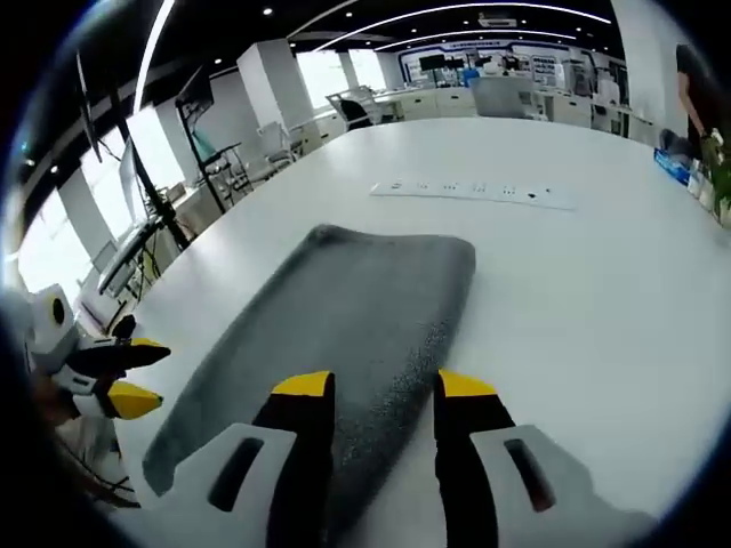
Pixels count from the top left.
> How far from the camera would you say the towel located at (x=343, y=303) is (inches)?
7.2
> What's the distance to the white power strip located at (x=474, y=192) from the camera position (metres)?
0.290
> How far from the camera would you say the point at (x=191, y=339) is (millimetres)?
222
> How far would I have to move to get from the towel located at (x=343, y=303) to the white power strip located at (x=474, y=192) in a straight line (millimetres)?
226
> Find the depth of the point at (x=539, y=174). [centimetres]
29.1
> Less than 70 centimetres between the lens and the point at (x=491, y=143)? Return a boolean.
True
